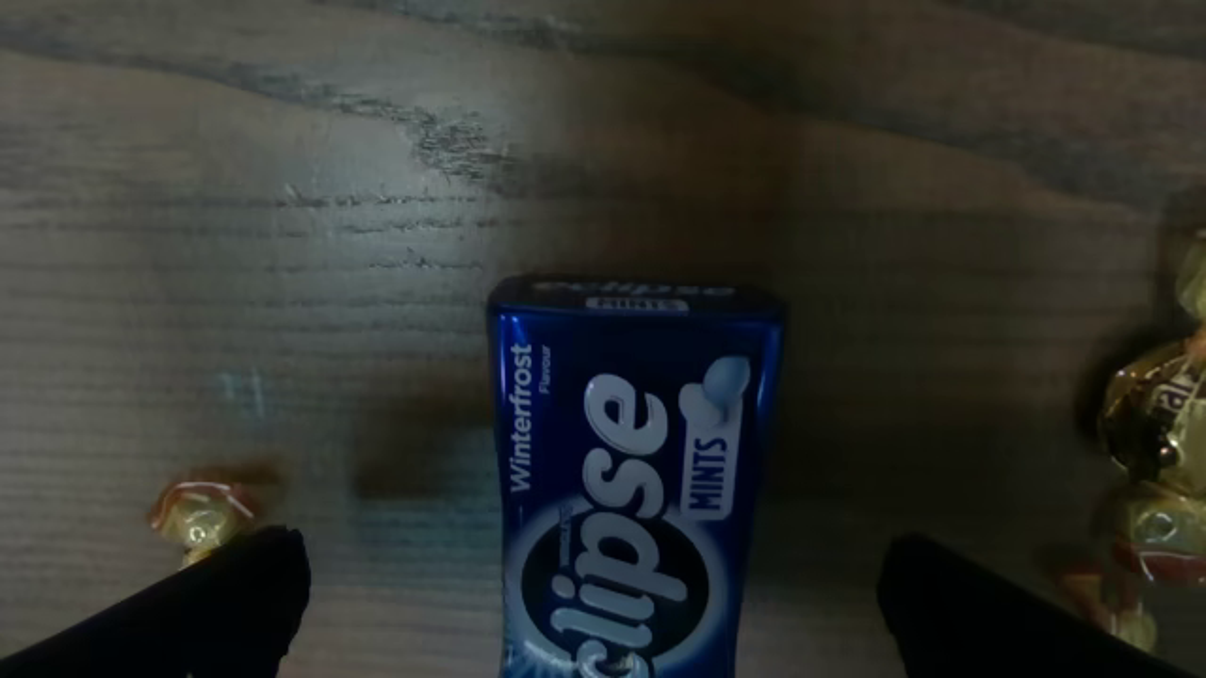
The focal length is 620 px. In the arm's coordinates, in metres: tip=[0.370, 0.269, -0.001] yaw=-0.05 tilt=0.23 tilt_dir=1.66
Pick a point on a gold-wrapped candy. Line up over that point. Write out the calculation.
Gold-wrapped candy: pixel (204, 516)
Going straight down, the gripper lands at: (601, 533)
Offset right in the image ≈ -0.070 m
Offset up in the image ≈ -0.003 m
Image right, in the arm's axes = (cos(yaw), sin(yaw)) = (cos(-0.05), sin(-0.05)) = (0.999, -0.050)
Image up, in the arm's axes = (-sin(yaw), cos(yaw)) = (0.050, 0.999)
Move = offset right × image right + offset up × image up = -0.070 × (0.999, -0.050) + (-0.003) × (0.050, 0.999) = (-0.070, 0.001) m
Goal = tip + move = (0.370, 0.269) + (-0.070, 0.001) = (0.300, 0.270) m
Distance to move = √((-0.070)² + 0.001²) = 0.070 m
Lined up to begin with (within 0.02 m)? 0.070 ≥ 0.02, so no
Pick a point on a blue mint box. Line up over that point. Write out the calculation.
Blue mint box: pixel (637, 471)
Going straight down, the gripper lands at: (601, 533)
Offset right in the image ≈ 0.005 m
Offset up in the image ≈ 0.019 m
Image right, in the arm's axes = (cos(yaw), sin(yaw)) = (cos(-0.05), sin(-0.05)) = (0.999, -0.050)
Image up, in the arm's axes = (-sin(yaw), cos(yaw)) = (0.050, 0.999)
Move = offset right × image right + offset up × image up = 0.005 × (0.999, -0.050) + 0.019 × (0.050, 0.999) = (0.006, 0.019) m
Goal = tip + move = (0.370, 0.269) + (0.006, 0.019) = (0.376, 0.288) m
Distance to move = √(0.006² + 0.019²) = 0.01992 m
Lined up to begin with (within 0.02 m)? 0.01992 < 0.02, so yes
